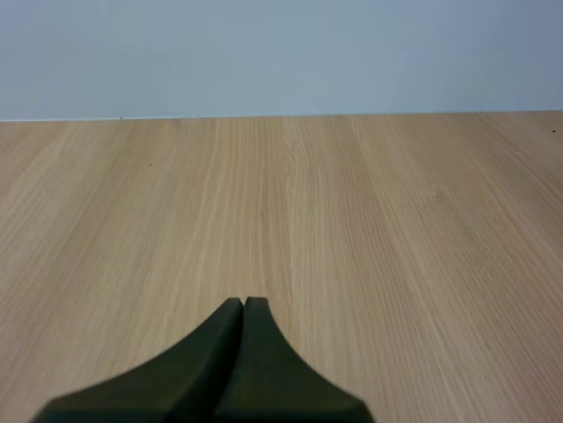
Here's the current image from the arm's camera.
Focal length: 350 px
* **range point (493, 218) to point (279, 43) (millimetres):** 278
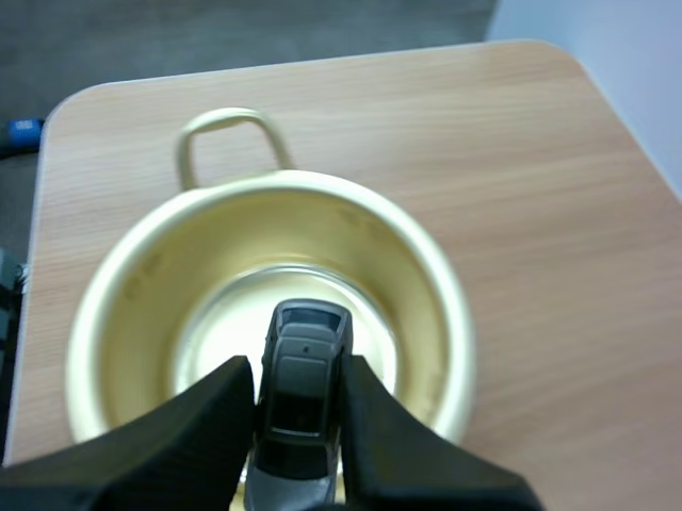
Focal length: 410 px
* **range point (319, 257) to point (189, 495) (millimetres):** 167
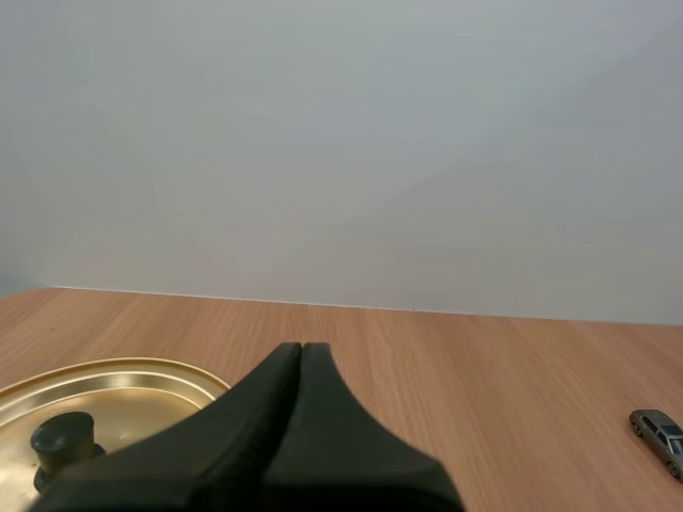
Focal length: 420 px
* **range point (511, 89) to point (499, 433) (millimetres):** 327
